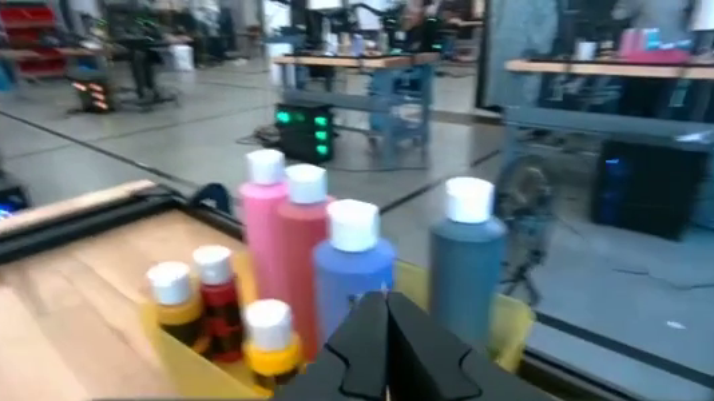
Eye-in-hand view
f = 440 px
Q: Planning a pinch grasp on the white cap @ 353,214: how wide is it? Use millimeters. A rough figure will do.
A: Around 29 millimetres
Q: How long would a straight line from the pink paint bottle @ 264,189 to the white cap @ 353,214 be? Use millimeters. A rough figure will do.
A: Around 131 millimetres
Q: How far is the pink paint bottle @ 264,189 from me, looking through this camera? Use millimeters. A rough figure will do.
A: Around 353 millimetres
